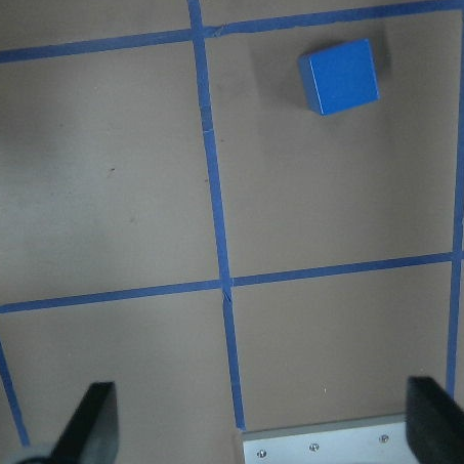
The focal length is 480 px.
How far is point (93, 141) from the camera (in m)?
0.439
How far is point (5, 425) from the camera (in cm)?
53.2
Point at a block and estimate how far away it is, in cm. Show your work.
Pixel: (338, 74)
Opposite edges: (304, 88), (374, 68)
Apparent size = sqrt((374 - 304)^2 + (88 - 68)^2) = 73 px
Real size: about 5.9 cm
Depth = focal length * real size / apparent size = 480 * 5.9 / 73 = 38.8 cm
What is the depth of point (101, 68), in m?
0.419
